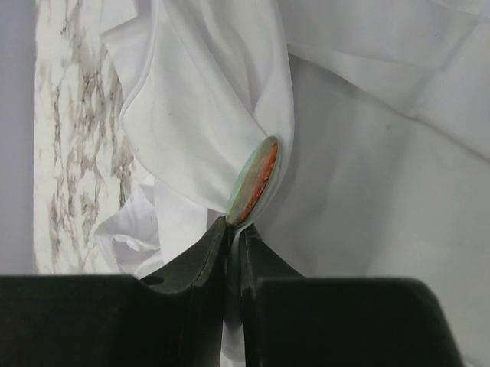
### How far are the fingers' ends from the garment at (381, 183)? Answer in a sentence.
From the fingertips, the distance to the garment comes to 7.9 cm.

